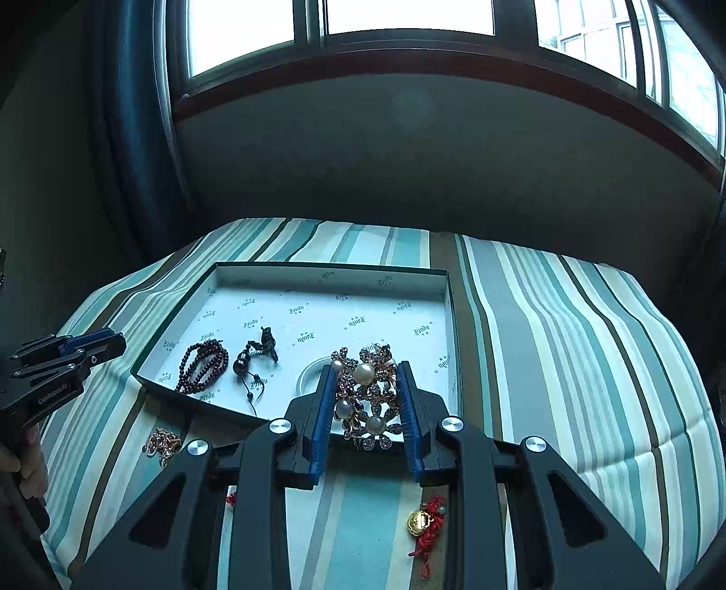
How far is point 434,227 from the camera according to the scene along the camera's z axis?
749mm

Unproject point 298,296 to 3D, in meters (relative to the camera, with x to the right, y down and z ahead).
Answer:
(-0.087, -0.012, 0.352)

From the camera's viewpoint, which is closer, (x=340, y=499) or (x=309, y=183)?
(x=340, y=499)

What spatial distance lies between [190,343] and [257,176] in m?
0.65

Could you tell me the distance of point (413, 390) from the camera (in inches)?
3.88

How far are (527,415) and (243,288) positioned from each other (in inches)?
15.10

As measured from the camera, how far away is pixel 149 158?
57.8 centimetres

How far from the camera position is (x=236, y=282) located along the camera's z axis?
378 mm

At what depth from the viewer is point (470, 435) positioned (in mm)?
71

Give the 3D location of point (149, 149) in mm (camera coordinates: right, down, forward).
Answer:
(-673, -484, 565)

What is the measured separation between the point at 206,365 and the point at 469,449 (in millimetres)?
276

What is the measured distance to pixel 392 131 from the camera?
0.60 meters

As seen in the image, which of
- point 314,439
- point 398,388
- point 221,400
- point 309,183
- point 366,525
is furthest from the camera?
point 309,183

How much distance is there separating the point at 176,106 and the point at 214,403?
998mm

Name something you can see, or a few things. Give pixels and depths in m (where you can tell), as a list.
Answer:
- shallow white box (236, 282): 0.377 m
- red cord (424, 522)
- dark bead cord (241, 366)
- dark red bead bracelet (201, 365)

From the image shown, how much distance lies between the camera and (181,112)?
0.62 meters

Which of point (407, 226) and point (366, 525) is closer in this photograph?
point (366, 525)

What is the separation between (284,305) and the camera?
13.36 inches
